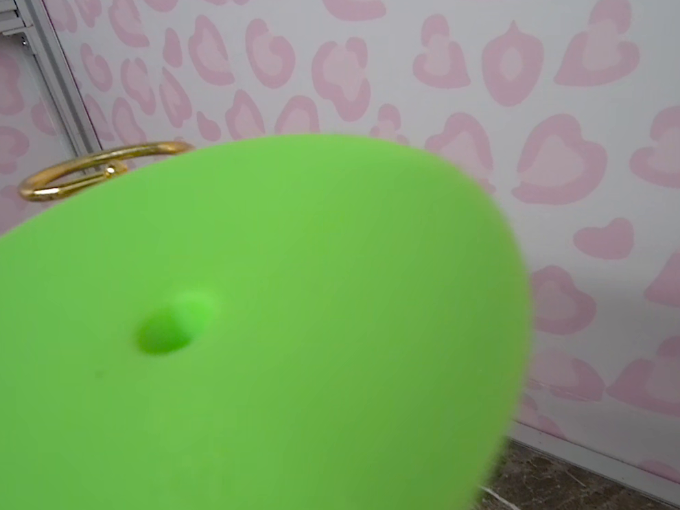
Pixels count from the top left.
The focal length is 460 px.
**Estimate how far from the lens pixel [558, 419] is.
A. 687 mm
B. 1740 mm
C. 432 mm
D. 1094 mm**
C

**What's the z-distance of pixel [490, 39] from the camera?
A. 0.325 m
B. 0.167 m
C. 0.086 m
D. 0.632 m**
A

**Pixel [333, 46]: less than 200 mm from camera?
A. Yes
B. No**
B

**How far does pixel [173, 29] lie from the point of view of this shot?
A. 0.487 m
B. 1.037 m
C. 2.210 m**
A

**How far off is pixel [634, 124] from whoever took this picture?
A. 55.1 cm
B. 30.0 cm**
B

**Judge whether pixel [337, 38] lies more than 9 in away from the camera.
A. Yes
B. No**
A

